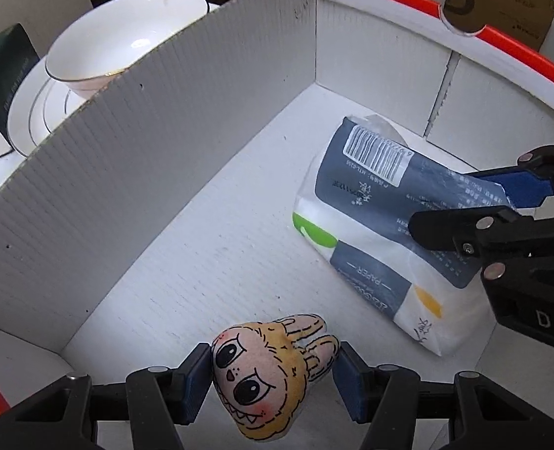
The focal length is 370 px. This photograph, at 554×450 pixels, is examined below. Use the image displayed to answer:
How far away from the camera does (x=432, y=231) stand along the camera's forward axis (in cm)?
14.2

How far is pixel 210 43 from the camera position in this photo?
0.587ft

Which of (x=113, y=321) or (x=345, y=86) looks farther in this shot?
(x=345, y=86)

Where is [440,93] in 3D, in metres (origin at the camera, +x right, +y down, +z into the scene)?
(0.107, -0.088, 0.216)

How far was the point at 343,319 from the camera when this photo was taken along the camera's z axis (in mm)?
192

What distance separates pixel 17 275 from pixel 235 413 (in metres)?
0.12

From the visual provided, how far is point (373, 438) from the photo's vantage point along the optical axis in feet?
0.21

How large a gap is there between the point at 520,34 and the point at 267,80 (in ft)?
4.87

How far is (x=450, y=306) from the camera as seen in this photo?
156 mm

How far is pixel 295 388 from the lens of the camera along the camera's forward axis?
0.413 feet

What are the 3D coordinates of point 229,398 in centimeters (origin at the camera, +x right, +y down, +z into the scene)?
(-1.8, 6.5, 12.9)

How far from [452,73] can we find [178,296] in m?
0.21

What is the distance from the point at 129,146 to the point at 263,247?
0.313ft

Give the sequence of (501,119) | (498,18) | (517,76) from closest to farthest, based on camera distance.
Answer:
(517,76) → (501,119) → (498,18)

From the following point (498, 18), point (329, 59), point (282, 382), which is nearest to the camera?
point (282, 382)

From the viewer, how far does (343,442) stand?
16.0 cm

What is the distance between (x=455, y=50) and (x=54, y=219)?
0.758ft

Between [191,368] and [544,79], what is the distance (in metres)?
0.22

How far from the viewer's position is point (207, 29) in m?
0.17

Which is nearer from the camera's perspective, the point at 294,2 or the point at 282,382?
the point at 282,382

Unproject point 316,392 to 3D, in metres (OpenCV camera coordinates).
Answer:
(0.020, 0.084, 0.173)

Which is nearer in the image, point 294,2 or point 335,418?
point 335,418

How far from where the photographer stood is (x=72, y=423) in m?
0.06
